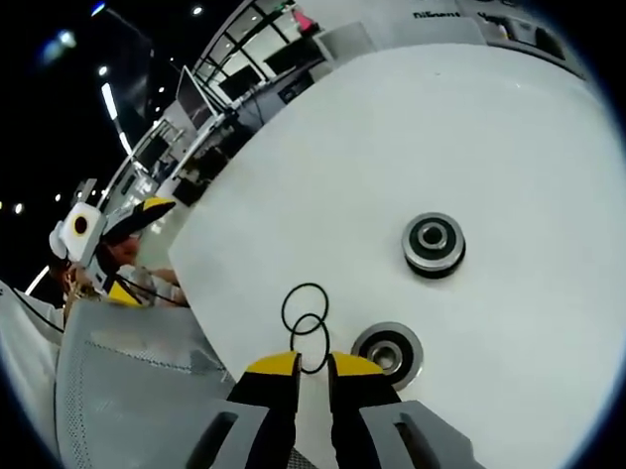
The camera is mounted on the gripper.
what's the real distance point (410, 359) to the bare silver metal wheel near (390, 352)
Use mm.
~12 mm

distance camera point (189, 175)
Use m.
It's about 3.582 m away.

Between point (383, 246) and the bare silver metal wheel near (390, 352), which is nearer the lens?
The bare silver metal wheel near (390, 352) is in front.

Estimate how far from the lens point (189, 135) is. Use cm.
Roughly 363.3 cm from the viewpoint.

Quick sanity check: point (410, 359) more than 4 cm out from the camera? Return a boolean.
True

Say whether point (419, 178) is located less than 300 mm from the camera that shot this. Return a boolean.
True

